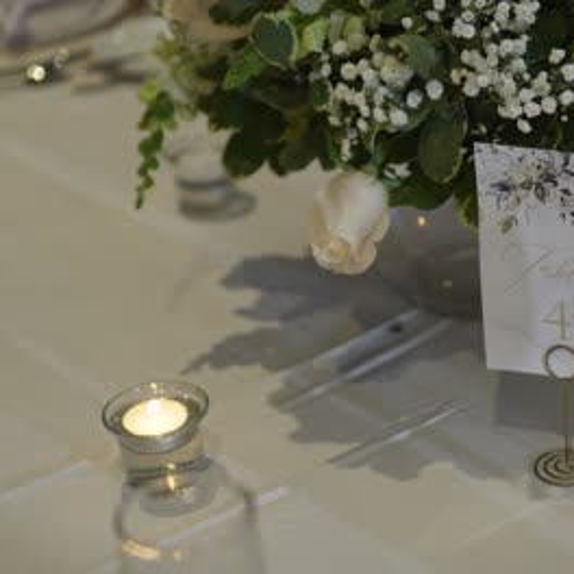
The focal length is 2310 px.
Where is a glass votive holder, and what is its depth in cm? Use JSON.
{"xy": [157, 427], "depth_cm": 146.3}
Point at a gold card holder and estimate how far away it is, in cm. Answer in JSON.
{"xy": [566, 455], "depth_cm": 147.6}
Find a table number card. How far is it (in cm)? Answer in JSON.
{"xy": [553, 259], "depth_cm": 141.2}
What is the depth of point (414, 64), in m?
1.378
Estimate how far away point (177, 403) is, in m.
1.477
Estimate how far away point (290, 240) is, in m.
1.758
